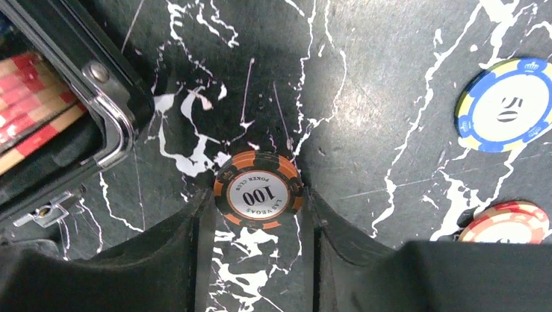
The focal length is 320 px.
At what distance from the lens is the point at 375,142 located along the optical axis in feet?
0.449

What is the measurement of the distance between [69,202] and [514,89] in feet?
0.556

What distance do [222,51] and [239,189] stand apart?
0.184 feet

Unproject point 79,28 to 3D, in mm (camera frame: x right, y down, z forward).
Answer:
(-57, -37, 94)

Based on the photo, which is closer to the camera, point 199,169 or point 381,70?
point 381,70

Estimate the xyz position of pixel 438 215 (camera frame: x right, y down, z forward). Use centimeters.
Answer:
(8.0, 2.9, 15.8)

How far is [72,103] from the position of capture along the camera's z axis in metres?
0.095

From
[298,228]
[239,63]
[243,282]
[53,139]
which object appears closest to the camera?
[53,139]

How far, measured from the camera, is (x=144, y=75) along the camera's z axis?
0.398ft

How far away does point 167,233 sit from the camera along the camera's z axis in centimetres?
8.9

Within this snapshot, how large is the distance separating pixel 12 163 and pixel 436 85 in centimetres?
14.2

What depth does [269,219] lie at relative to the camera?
14.7 cm

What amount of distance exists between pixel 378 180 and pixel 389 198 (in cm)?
1.3

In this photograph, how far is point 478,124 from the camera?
12.9cm

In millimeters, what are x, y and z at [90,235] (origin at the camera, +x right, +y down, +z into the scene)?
(-95, 41, 165)

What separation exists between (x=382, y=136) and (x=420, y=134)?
0.64 inches

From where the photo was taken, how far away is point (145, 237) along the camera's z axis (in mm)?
87

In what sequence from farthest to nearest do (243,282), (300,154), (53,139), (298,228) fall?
1. (243,282)
2. (298,228)
3. (300,154)
4. (53,139)

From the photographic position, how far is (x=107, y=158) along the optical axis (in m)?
0.100

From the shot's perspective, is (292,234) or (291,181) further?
(292,234)

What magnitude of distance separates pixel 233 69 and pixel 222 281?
0.123m

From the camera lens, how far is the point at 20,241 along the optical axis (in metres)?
0.163
